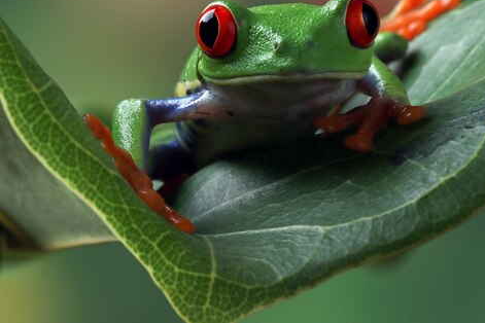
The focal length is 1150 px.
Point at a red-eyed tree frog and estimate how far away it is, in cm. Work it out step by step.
Position in the image: (270, 84)
Edge pixels: (109, 152), (458, 1)
Apparent size = sqrt((458 - 109)**2 + (152 - 1)**2) = 380 px
Actual size ~ 4.1 cm
Distance = focal length * actual size / apparent size = 1150 * 4.1 / 380 = 12.4 cm
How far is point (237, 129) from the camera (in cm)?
13.4
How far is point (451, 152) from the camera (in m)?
0.103
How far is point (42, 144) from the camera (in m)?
0.095
